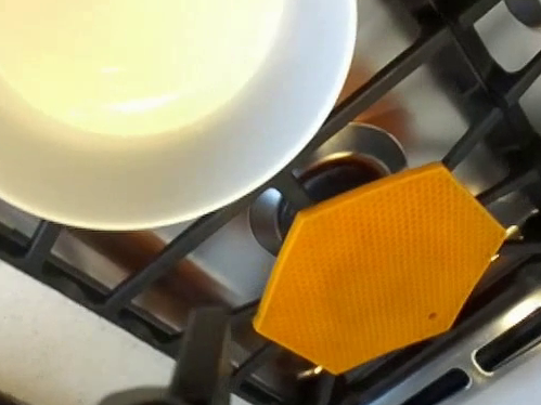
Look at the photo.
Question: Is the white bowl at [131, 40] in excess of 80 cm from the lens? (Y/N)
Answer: N

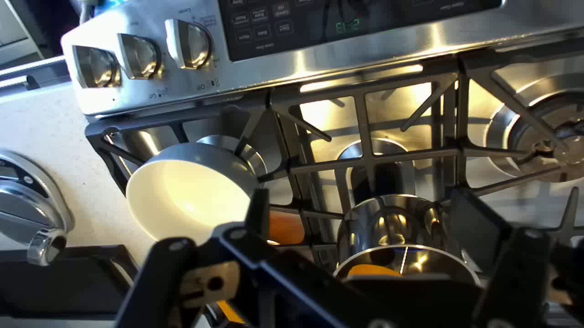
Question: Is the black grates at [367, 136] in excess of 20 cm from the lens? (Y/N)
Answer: Y

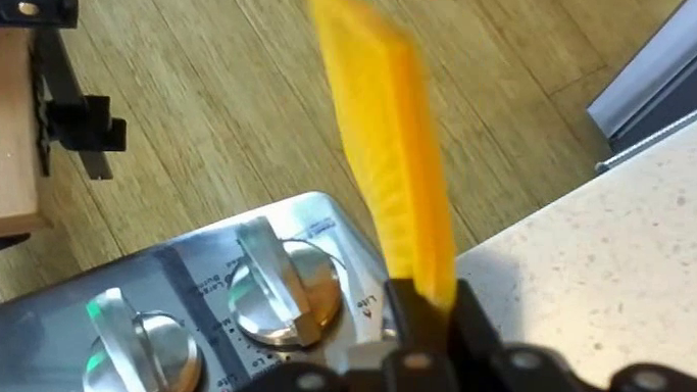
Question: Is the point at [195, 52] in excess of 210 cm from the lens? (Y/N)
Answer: N

